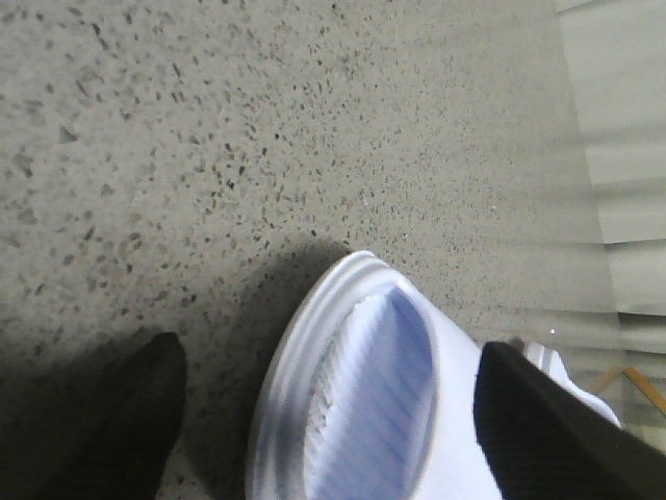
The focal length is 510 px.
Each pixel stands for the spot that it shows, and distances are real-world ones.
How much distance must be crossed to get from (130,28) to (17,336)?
7.3 centimetres

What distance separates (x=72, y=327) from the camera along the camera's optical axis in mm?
108

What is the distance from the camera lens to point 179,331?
0.429 ft

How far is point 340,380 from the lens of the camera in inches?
6.31

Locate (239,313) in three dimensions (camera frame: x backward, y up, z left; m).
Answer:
(-0.149, -0.024, 0.027)

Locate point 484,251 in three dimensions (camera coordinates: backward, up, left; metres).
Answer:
(-0.328, -0.014, -0.096)

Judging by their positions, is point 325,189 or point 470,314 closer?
point 325,189

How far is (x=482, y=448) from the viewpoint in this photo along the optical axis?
11.2 centimetres

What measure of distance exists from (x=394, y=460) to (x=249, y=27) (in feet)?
0.450

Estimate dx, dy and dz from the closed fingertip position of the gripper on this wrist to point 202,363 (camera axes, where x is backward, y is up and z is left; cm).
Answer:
(-2.0, -0.2, 3.4)

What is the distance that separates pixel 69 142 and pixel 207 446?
3.30 inches

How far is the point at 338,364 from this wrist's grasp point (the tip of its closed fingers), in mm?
43

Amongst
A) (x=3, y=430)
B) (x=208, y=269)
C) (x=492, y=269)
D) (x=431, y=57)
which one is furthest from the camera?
(x=492, y=269)

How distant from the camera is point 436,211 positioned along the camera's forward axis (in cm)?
26.9

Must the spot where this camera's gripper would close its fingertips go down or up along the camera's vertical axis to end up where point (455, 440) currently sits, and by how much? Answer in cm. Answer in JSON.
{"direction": "down", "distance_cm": 3.0}

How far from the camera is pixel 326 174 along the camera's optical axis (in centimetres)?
18.7

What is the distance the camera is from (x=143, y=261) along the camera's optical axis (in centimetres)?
12.3

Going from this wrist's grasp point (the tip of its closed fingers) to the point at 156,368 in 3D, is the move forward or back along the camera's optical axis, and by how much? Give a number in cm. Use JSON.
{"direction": "back", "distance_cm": 2.0}

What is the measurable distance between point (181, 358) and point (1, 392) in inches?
1.30

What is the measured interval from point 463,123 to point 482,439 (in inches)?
8.89

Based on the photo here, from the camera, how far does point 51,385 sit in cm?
10.5

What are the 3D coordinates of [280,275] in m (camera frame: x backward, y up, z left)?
(-0.164, -0.015, 0.017)

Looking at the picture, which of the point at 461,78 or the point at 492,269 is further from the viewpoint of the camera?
the point at 492,269

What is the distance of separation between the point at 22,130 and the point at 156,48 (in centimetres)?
4.1

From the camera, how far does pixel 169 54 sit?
0.433ft

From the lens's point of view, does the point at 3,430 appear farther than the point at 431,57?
No

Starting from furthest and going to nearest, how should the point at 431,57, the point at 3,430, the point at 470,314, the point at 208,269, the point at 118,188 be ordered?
the point at 470,314
the point at 431,57
the point at 208,269
the point at 118,188
the point at 3,430
